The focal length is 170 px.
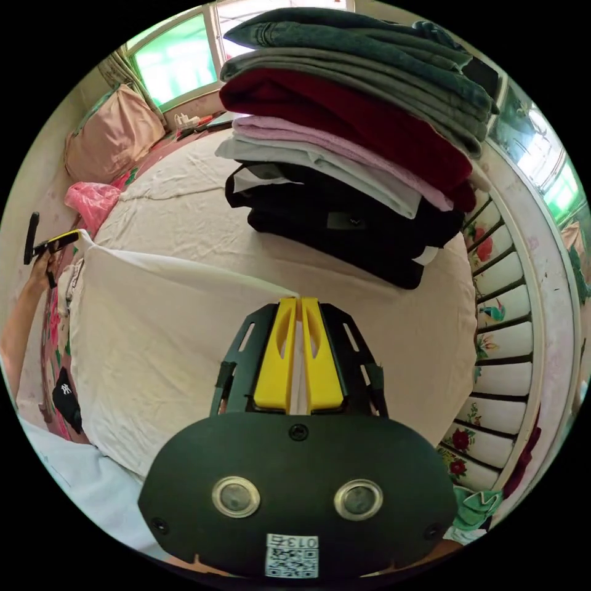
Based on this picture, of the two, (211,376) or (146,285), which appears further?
(146,285)

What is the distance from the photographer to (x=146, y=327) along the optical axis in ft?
0.900

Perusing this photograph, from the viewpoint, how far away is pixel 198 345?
26.4 centimetres

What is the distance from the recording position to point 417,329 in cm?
26.3

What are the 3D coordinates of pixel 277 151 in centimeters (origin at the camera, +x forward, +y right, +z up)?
(17.4, -2.5, 19.4)

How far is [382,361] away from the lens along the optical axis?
0.252 m

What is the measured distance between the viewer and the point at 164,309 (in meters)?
0.285

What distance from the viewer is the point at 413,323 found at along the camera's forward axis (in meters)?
0.266

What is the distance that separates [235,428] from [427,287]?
372 mm

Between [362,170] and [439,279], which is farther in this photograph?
[439,279]

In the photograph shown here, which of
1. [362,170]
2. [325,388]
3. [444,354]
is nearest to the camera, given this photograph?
[325,388]

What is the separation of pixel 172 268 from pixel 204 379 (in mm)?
236

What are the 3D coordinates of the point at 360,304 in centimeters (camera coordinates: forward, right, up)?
(27.9, 10.7, -0.5)

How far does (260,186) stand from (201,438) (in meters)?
0.298

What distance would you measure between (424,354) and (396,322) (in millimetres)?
84

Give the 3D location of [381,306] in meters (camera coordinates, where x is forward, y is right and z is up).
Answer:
(0.277, 0.145, -0.008)

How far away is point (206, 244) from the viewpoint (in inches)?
12.66

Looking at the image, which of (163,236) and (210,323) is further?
(163,236)

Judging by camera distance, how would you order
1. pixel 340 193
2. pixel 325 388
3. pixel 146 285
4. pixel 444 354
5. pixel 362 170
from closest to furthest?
1. pixel 325 388
2. pixel 362 170
3. pixel 340 193
4. pixel 444 354
5. pixel 146 285

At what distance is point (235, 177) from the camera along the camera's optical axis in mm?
201

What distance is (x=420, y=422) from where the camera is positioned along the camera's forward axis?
0.216 meters

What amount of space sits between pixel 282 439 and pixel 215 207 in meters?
0.454

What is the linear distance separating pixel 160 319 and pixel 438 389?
55.2 centimetres
